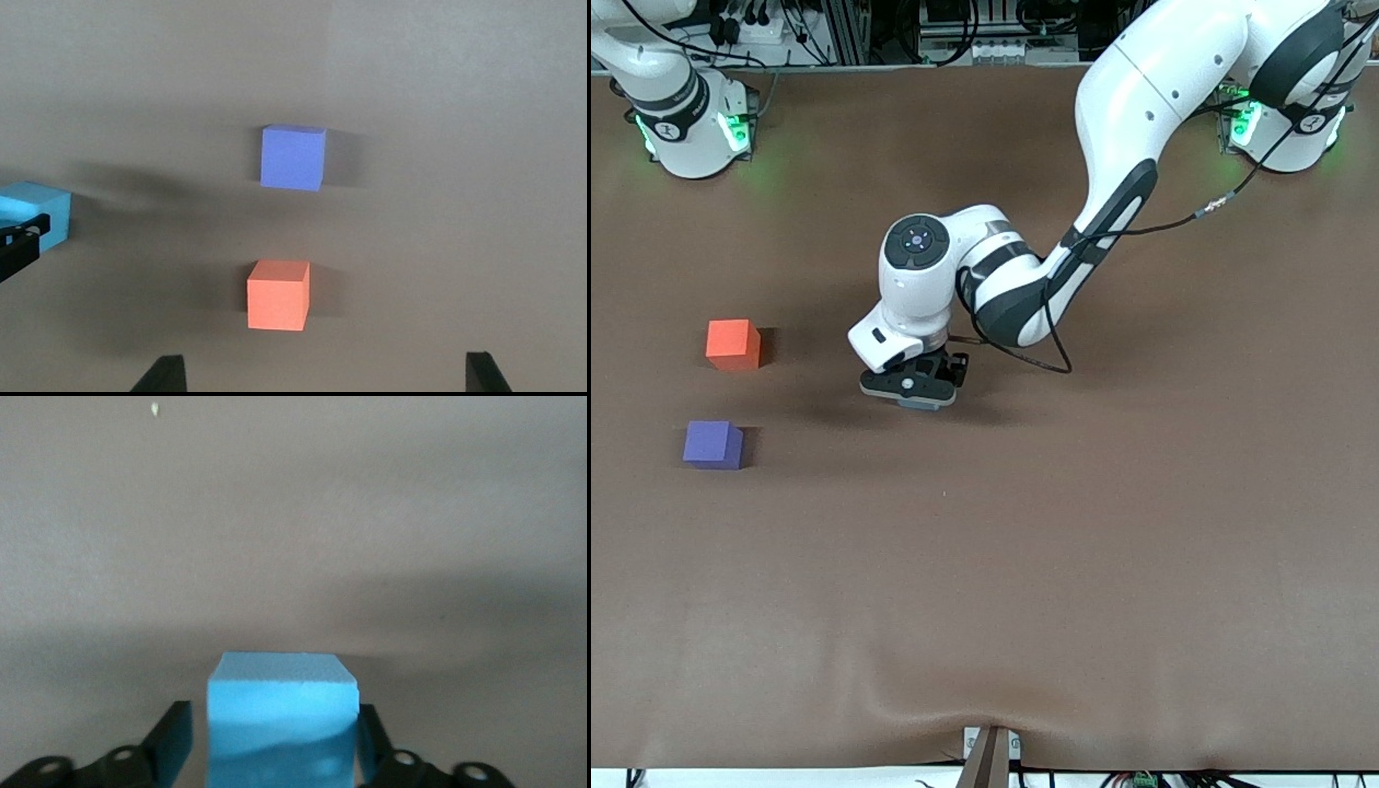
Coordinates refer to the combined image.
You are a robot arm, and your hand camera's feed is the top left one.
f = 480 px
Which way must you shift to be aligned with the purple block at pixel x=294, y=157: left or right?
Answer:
left
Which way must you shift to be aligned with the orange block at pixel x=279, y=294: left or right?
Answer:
left
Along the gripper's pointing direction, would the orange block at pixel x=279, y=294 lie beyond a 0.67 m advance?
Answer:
no
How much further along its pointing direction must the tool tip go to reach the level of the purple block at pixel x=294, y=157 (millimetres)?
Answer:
331
